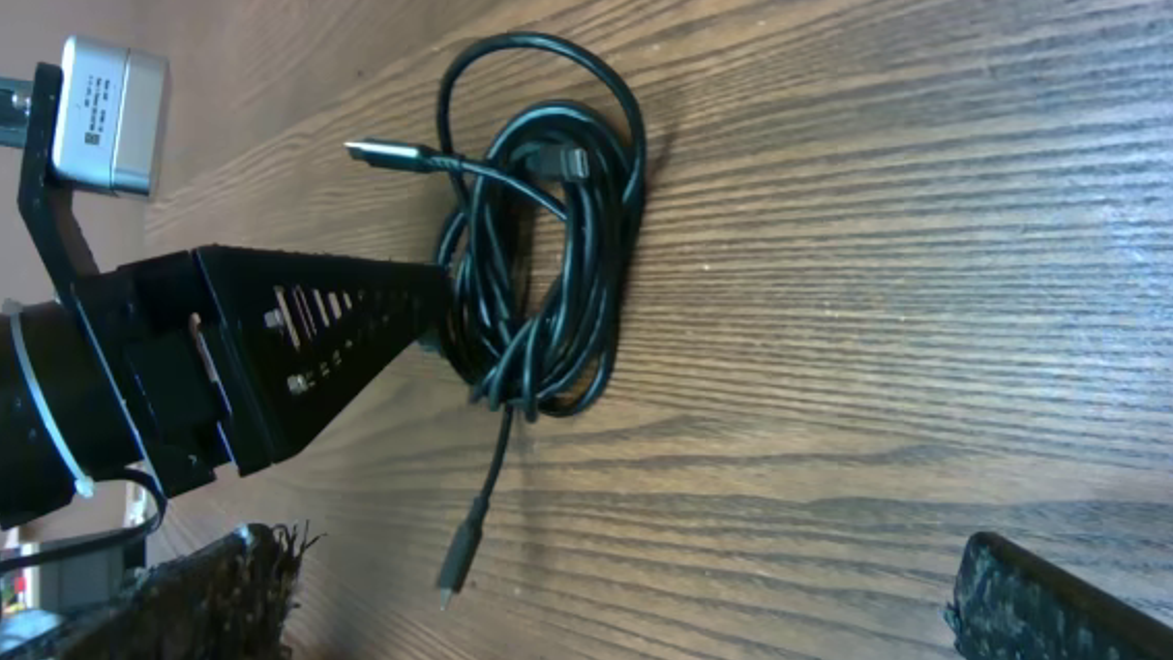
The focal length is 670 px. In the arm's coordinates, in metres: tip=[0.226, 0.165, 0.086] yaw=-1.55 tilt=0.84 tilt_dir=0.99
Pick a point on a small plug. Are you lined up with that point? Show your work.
Small plug: pixel (466, 528)
Going straight down, the gripper lands at: (899, 461)
Error right in the image ≈ -0.172 m
Error up in the image ≈ -0.050 m
Image right, in the arm's axes = (cos(yaw), sin(yaw)) = (cos(-1.55), sin(-1.55)) = (0.021, -1.000)
Image up, in the arm's axes = (-sin(yaw), cos(yaw)) = (1.000, 0.021)
Move = error right * image right + error up * image up = -0.172 * (0.021, -1.000) + (-0.050) * (1.000, 0.021) = (-0.054, 0.171) m
Target = tip + move = (0.226, 0.165) + (-0.054, 0.171) = (0.172, 0.336) m
Distance to move = sqrt((-0.054)^2 + 0.171^2) = 0.179 m
Lined up (within 0.02 m)? 0.179 >= 0.02, so no
